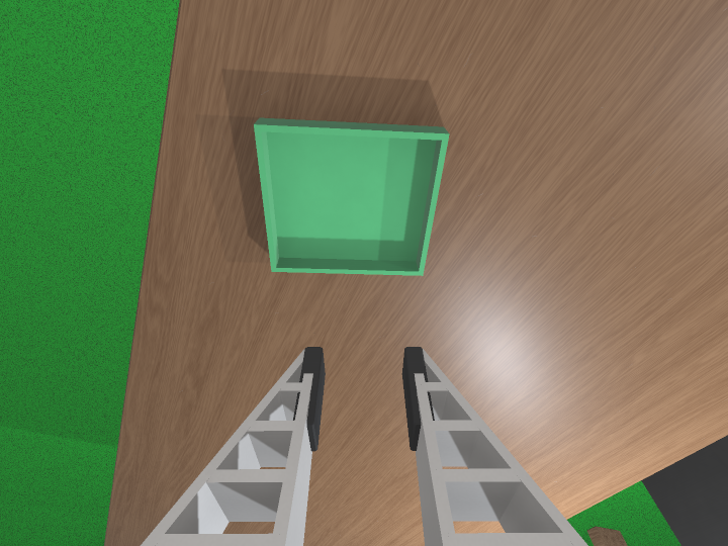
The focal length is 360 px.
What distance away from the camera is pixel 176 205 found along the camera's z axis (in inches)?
13.92

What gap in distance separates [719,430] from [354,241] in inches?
29.55

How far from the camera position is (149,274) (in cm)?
40.1

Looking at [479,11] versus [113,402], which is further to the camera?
[113,402]

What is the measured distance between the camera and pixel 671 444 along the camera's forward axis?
0.657 m

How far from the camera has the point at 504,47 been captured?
0.283 m

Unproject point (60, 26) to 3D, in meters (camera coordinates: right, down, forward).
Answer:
(-0.652, -0.529, 0.773)

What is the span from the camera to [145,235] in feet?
3.531

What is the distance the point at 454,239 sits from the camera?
1.264 feet

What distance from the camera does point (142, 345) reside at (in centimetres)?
46.7

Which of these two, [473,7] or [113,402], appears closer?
[473,7]

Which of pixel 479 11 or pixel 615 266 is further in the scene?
pixel 615 266

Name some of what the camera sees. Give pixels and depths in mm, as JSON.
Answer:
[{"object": "tray", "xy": [349, 194], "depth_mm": 349}]

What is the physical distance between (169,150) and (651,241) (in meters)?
0.500

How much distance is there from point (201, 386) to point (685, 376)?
716mm

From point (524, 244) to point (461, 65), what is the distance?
0.641 feet

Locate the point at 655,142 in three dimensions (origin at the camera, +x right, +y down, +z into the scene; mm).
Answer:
(268, -120, 330)

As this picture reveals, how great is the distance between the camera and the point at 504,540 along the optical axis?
0.250ft
